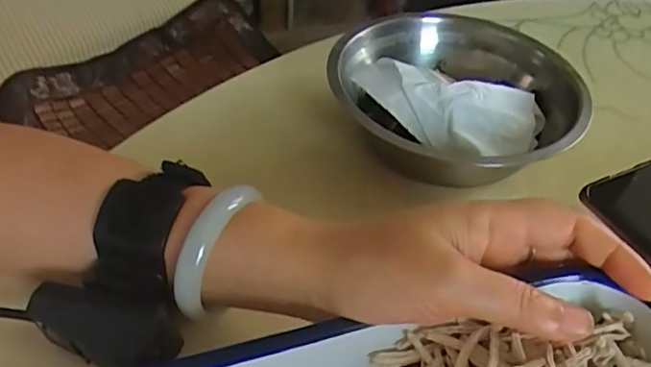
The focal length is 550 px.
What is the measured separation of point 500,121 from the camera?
0.372 metres

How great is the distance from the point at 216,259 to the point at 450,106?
193 mm

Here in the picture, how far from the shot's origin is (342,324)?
0.743ft

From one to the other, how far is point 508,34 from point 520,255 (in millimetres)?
232

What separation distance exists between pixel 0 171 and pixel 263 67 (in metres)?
0.240

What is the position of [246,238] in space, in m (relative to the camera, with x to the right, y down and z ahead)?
(-0.036, 0.025, 0.250)

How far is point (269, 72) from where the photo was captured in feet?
1.547

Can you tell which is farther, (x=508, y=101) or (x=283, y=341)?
(x=508, y=101)

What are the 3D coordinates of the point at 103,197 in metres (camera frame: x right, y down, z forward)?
(-0.111, 0.007, 0.272)

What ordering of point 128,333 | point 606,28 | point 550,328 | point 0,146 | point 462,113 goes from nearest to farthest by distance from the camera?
point 550,328 → point 128,333 → point 0,146 → point 462,113 → point 606,28

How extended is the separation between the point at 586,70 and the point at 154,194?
405 millimetres

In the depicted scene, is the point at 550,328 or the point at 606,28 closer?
the point at 550,328

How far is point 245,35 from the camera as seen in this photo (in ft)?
3.211

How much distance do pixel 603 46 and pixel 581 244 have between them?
37.6cm

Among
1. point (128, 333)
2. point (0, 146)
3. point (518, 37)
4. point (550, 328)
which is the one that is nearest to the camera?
point (550, 328)

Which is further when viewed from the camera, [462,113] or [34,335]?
[462,113]

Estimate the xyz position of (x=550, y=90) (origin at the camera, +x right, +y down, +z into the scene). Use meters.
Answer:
(0.159, -0.066, 0.387)

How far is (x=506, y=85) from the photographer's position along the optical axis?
0.380 metres

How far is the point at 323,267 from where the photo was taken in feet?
0.767

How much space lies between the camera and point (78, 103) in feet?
2.647

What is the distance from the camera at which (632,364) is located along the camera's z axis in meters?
0.222

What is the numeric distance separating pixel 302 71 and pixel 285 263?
0.857ft

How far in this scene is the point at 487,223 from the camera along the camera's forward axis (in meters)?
0.226
